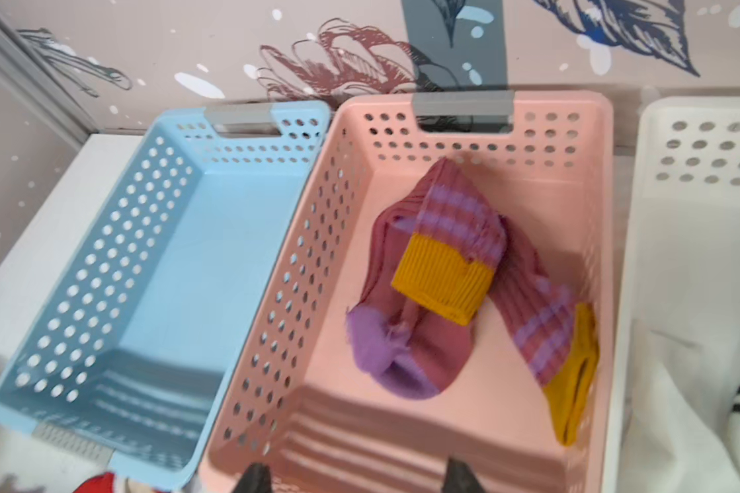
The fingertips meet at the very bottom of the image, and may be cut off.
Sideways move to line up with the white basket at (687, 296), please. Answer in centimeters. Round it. right by 22 centimeters
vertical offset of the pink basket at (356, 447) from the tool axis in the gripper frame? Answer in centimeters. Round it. down by 19 centimeters
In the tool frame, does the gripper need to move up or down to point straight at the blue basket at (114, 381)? down
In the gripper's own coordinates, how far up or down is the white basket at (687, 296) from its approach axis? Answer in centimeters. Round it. down by 8 centimeters
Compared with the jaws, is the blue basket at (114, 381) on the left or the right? left
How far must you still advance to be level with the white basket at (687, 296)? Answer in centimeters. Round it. around 19 centimeters
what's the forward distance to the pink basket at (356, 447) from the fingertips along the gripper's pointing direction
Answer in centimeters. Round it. around 16 centimeters
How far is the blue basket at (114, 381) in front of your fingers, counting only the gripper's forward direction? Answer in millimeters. around 249 millimeters
